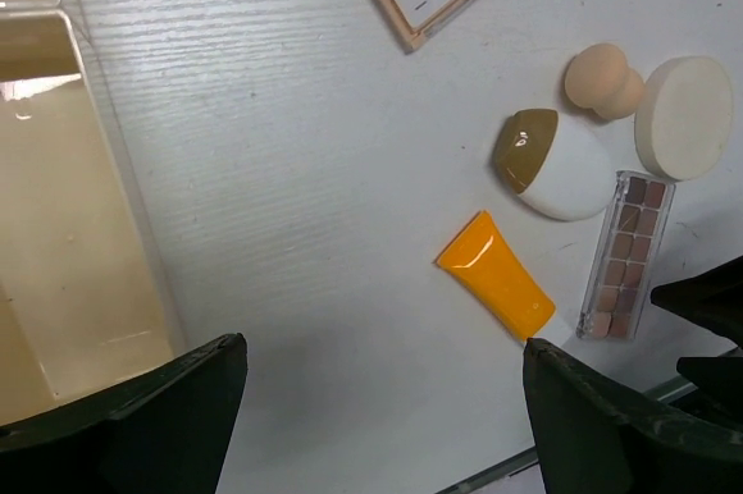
How far are you from the palette at <624, 252>? Measure from the fingertips. A rough figure will do. Say it as you would aloud. Answer: Two hundred ninety-nine millimetres.
Give the along-axis distance from the fingertip plane to the tube at <498, 277>. A rough figure will do. Say it as you would aloud. Answer: One hundred thirty-five millimetres.
Could you work out how far sideways the hand needs to shift to line up with the tube at <498, 277>? A rough figure will do. Say it as you would aloud. Answer: Right by sixty-nine millimetres.
